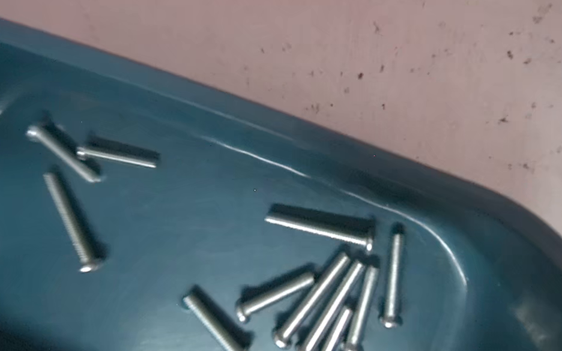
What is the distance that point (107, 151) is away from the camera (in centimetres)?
17.3

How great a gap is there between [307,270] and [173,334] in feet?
0.209

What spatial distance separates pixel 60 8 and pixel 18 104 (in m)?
0.043

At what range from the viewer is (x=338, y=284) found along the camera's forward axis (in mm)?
163

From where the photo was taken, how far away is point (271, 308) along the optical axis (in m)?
0.169

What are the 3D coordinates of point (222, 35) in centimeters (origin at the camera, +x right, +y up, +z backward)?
(-2.4, 5.4, -16.4)

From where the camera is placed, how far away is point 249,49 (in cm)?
16.2

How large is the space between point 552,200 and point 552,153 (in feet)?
0.053

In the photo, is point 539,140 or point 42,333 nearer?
point 539,140

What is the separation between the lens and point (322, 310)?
0.165 m

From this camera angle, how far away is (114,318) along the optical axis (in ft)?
0.595

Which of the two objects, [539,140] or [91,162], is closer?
[539,140]

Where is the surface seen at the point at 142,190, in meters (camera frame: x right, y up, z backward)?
(-0.058, -0.006, -0.173)

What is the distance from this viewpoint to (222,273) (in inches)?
6.75

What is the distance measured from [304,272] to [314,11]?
0.321 feet

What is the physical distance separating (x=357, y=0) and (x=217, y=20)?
57mm

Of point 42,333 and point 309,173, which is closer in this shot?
point 309,173

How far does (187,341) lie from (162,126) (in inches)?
3.35

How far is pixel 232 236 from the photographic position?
16.9 cm

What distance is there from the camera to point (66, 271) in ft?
0.599

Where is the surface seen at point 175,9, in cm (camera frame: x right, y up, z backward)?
(-4.3, 6.4, -16.6)
